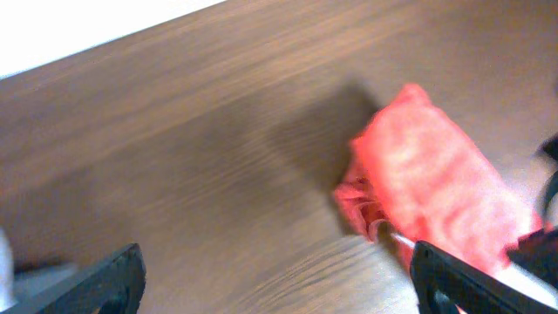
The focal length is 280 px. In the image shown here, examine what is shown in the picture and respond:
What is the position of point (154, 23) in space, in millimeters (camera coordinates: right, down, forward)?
(-176, -187, 394)

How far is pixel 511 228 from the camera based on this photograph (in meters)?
0.347

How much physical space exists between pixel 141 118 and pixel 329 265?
315 mm

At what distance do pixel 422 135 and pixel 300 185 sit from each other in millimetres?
165

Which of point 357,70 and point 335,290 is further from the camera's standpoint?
point 357,70

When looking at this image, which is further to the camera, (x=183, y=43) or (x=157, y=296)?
(x=183, y=43)

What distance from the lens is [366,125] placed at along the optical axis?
1.344ft

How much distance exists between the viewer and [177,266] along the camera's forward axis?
0.350 meters

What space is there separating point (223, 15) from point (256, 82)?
0.372ft

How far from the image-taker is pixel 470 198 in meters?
0.344

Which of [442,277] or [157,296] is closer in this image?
[442,277]

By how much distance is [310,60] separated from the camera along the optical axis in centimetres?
41.6

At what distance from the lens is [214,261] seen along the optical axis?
35.6cm

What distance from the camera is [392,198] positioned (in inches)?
13.37

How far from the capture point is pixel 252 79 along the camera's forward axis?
1.314 ft

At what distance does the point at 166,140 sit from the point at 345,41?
0.977 feet

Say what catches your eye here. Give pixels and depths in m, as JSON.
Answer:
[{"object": "T-shirt", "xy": [436, 178], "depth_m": 0.342}]

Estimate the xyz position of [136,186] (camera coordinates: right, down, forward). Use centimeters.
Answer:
(-18.3, 3.7, 35.9)
